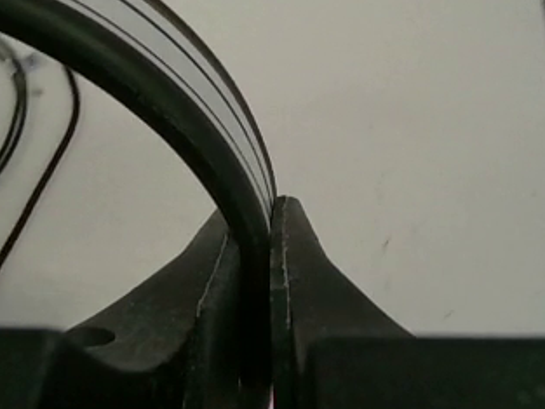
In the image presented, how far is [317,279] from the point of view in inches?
3.88

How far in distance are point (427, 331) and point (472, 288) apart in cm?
4.7

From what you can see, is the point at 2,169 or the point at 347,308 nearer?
the point at 347,308

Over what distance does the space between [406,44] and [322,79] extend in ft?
0.265

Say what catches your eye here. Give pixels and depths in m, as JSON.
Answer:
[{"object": "black-and-white headband", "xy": [82, 25], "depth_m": 0.099}]

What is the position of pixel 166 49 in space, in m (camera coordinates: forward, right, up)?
(0.112, -0.018, 0.026)

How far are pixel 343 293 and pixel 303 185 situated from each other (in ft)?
1.132

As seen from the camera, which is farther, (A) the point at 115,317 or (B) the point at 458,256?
(B) the point at 458,256

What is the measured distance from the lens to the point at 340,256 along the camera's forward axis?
0.432 meters

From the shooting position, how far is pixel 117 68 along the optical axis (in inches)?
3.98

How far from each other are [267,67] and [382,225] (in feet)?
0.426

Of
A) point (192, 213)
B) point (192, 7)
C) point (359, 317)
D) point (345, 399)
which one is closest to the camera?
point (345, 399)

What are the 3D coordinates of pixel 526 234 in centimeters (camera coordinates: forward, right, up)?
(48.5, 18.1, -2.1)

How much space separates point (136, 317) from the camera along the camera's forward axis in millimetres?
84

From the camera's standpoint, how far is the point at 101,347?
7.1 cm

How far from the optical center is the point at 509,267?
472mm

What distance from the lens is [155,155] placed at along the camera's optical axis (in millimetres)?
411

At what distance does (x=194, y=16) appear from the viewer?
0.445 meters
